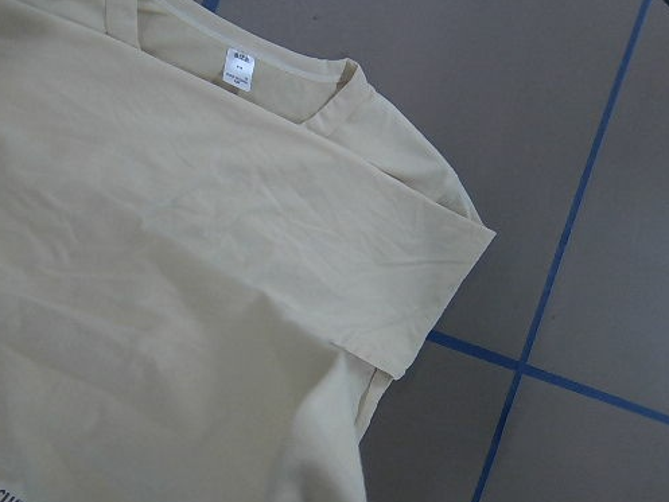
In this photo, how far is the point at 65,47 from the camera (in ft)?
1.192

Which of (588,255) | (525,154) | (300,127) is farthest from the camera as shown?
(588,255)

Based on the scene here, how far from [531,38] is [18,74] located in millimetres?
422

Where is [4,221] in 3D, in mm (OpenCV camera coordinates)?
(-190, -17, 353)

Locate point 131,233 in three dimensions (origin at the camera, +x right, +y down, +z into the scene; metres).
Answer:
(-0.126, -0.011, 0.385)

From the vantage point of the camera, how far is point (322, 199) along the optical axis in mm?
467

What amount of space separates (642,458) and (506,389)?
10.14 inches

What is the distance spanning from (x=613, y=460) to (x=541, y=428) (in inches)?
5.34

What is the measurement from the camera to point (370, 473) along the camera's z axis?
0.523 m

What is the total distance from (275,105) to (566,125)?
305mm

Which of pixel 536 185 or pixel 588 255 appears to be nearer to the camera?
pixel 536 185

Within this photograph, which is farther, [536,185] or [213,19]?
[536,185]

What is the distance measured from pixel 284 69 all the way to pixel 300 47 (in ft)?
0.067

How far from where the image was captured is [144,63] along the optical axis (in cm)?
38.8

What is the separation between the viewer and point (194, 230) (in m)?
0.413

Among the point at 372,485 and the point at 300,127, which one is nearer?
the point at 300,127

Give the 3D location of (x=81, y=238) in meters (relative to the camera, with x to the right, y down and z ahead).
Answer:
(-0.153, -0.007, 0.372)

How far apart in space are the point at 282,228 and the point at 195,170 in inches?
2.99

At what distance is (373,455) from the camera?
1.715ft

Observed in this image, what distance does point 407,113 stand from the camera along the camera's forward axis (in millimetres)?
504

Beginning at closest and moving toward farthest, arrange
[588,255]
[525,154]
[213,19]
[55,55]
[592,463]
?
[55,55] < [213,19] < [525,154] < [588,255] < [592,463]

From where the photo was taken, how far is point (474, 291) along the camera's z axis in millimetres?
563

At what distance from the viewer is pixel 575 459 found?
666mm
